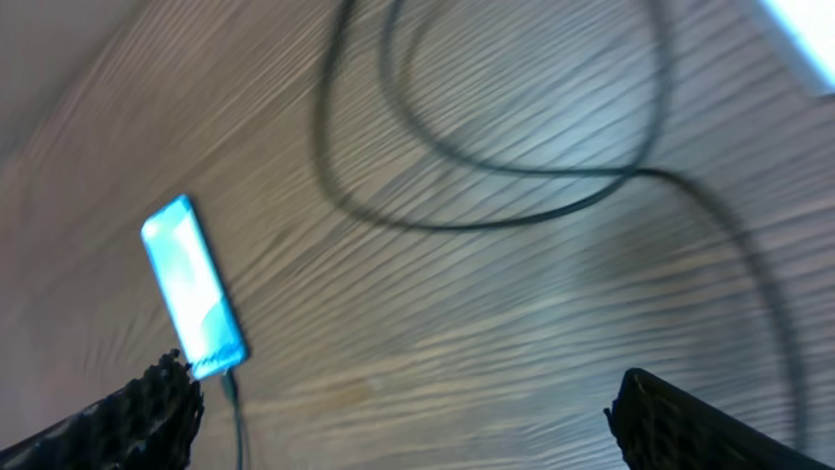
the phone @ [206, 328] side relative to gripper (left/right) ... Left
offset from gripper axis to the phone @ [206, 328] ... 18.8 cm left, then 16.4 cm down
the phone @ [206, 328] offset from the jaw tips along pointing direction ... 23.6 cm
